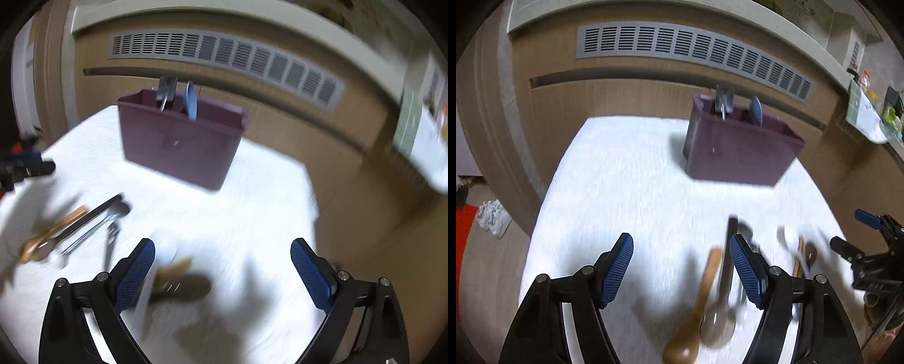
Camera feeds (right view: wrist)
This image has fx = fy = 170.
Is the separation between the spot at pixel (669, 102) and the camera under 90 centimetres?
Yes

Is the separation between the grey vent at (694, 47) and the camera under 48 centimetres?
Yes

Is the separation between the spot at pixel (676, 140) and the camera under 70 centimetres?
Yes

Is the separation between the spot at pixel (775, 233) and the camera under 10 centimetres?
No

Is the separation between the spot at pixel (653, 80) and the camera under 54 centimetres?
Yes

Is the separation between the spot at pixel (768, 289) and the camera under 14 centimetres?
Yes

